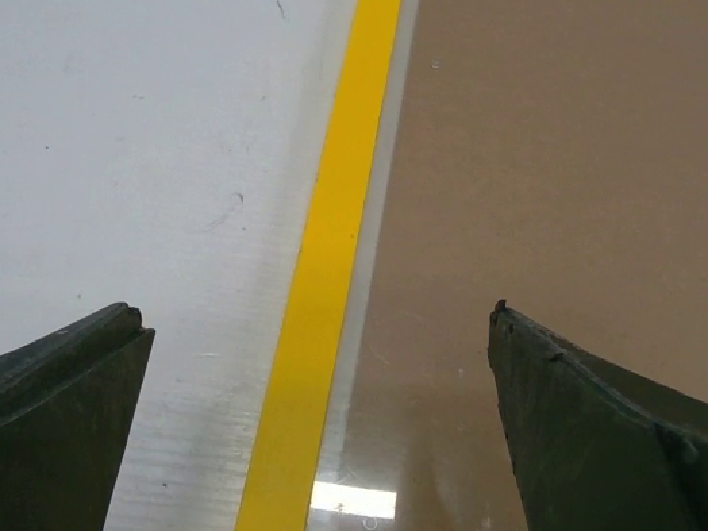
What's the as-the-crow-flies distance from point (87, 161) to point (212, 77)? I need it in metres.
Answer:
Looks like 0.070 metres.
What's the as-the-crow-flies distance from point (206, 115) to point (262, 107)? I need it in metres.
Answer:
Looks like 0.026 metres.
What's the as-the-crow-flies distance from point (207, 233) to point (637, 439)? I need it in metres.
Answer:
Looks like 0.189 metres.
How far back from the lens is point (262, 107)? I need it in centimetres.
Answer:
26.5 centimetres from the camera.
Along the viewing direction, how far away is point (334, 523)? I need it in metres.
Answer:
That's 0.190 metres.
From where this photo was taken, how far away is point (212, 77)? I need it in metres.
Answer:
I'd say 0.272 metres.
